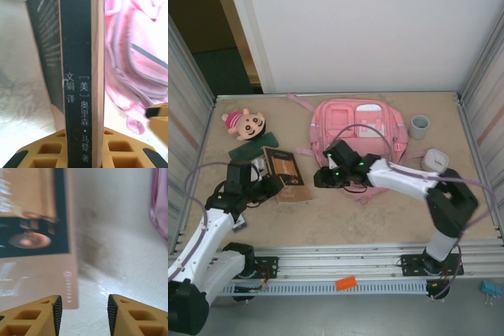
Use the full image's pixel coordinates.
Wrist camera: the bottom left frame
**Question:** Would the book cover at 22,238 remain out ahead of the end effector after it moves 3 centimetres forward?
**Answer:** Yes

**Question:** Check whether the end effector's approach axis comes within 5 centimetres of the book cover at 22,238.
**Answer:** No

